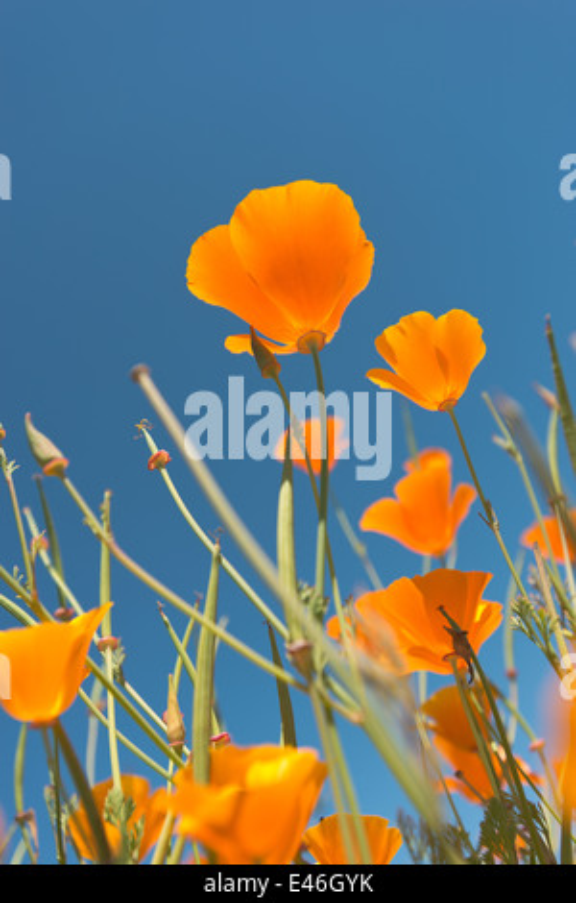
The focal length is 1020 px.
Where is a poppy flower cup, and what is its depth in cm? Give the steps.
Position in the image: (285, 266)
Edge pixels: (206, 302), (360, 221)
Apparent size = sqrt((360 - 206)^2 + (302 - 221)^2) = 174 px
Physical size ≈ 5.4 cm
Depth = focal length * physical size / apparent size = 1020 * 5.4 / 174 = 31.7 cm
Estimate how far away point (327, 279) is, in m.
0.32
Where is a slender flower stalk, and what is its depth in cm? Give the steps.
Position in the image: (212, 544)
Edge pixels: (139, 427), (285, 638)
Apparent size = sqrt((285 - 139)^2 + (638 - 427)^2) = 257 px
Physical size ≈ 7.0 cm
Depth = focal length * physical size / apparent size = 1020 * 7.0 / 257 = 27.8 cm
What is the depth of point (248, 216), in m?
0.31
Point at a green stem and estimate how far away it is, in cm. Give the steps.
Position in the image: (108, 650)
Edge pixels: (104, 496), (116, 788)
Apparent size = sqrt((116 - 104)^2 + (788 - 496)^2) = 292 px
Physical size ≈ 8.8 cm
Depth = focal length * physical size / apparent size = 1020 * 8.8 / 292 = 30.7 cm
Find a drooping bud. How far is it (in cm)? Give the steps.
Position in the image: (173, 719)
Edge pixels: (169, 675), (177, 748)
Apparent size = sqrt((177 - 169)^2 + (748 - 675)^2) = 73 px
Physical size ≈ 2.0 cm
Depth = focal length * physical size / apparent size = 1020 * 2.0 / 73 = 27.9 cm
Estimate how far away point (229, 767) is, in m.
0.23
